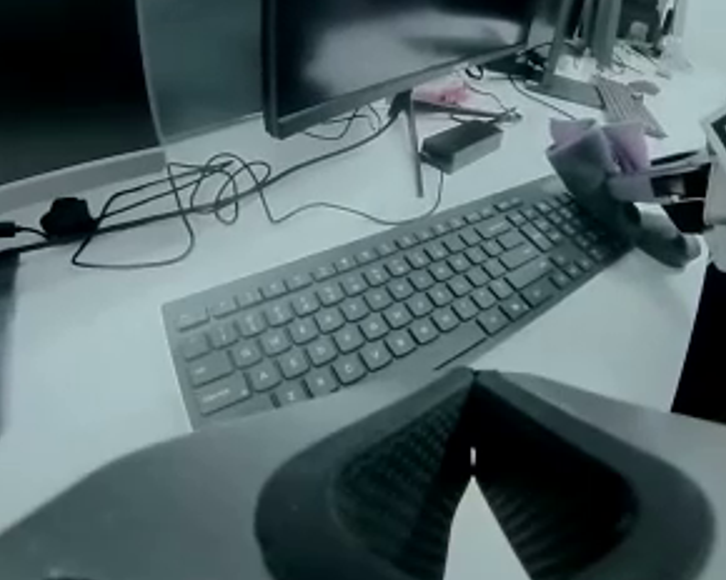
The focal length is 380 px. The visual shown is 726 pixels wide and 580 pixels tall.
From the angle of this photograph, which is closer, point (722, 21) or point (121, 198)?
point (121, 198)

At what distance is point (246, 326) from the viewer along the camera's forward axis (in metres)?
0.264

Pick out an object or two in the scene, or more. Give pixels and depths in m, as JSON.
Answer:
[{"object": "keyboard", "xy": [389, 296], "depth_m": 0.286}, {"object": "cloth", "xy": [602, 158], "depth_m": 0.298}]

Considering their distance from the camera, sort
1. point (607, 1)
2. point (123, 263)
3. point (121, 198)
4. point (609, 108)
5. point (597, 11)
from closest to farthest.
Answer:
point (123, 263) → point (121, 198) → point (607, 1) → point (597, 11) → point (609, 108)

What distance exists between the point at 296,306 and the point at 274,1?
20.6cm

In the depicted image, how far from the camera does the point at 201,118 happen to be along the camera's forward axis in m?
0.468

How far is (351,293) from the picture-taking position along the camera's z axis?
0.933 feet

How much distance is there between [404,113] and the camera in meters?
0.550

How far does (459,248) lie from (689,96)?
50.11 inches

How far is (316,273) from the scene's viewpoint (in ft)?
0.962

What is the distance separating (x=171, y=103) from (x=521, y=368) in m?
0.485

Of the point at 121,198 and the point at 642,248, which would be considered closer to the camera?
the point at 642,248

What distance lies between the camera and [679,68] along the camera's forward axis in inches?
46.53

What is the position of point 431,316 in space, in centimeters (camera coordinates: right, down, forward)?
(4.9, 2.0, 27.5)

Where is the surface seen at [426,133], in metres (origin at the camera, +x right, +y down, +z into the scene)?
(0.087, -0.227, 0.513)

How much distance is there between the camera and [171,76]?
0.404 m

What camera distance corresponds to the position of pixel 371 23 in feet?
0.902

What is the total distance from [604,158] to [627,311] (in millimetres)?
150
